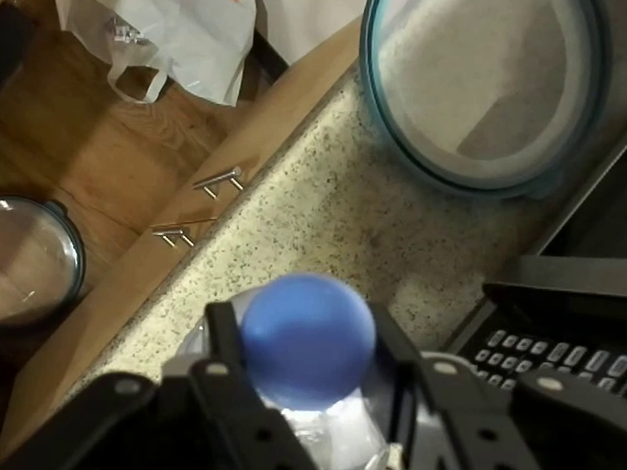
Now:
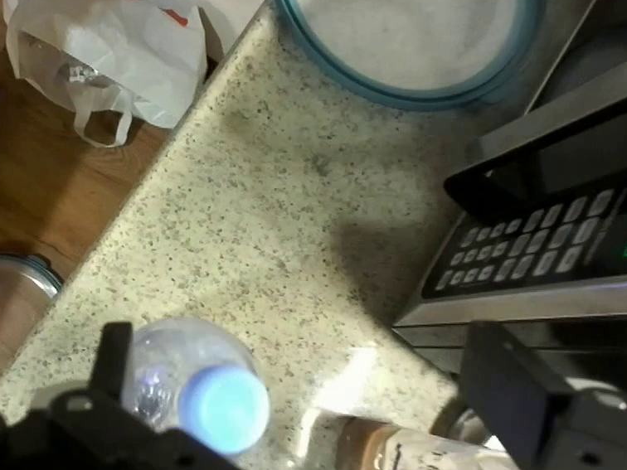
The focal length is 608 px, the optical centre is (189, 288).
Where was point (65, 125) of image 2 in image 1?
[98, 72]
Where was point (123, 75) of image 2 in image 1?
[169, 45]
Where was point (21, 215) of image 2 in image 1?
[42, 159]
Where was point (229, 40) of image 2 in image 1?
[277, 18]
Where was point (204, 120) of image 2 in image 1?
[278, 184]
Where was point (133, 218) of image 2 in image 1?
[203, 269]
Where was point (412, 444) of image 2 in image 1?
out of view
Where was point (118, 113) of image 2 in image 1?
[152, 70]
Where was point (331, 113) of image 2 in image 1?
[391, 190]
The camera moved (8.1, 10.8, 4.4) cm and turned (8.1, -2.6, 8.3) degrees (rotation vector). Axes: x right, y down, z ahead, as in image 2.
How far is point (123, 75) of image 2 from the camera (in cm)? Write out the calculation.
Same point in image 1: (169, 45)
Lens distortion: small
Corrected for the turn = (169, 45) rotated by (-8.1, 2.6, -8.3) degrees = (170, 143)
Disparity in y = 143 - 75 = 68 px
Pixels from centre = 143 - 288 = -145 px
Depth = (focal length * move down - pixels from centre * move ahead) / disparity = (608 * 10.8 - (-145) * 4.4) / 68 = (6566.4 - (-638)) / 68 = 7204.4 / 68 = 105.9 cm
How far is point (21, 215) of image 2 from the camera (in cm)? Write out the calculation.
Same point in image 1: (42, 159)
Lens distortion: small
Corrected for the turn = (42, 159) rotated by (-8.1, 2.6, -8.3) degrees = (63, 267)
Disparity in y = 267 - 215 = 52 px
Pixels from centre = 267 - 288 = -21 px
Depth = (focal length * move down - pixels from centre * move ahead) / disparity = (608 * 10.8 - (-21) * 4.4) / 52 = (6566.4 - (-92.4)) / 52 = 6658.8 / 52 = 128.1 cm
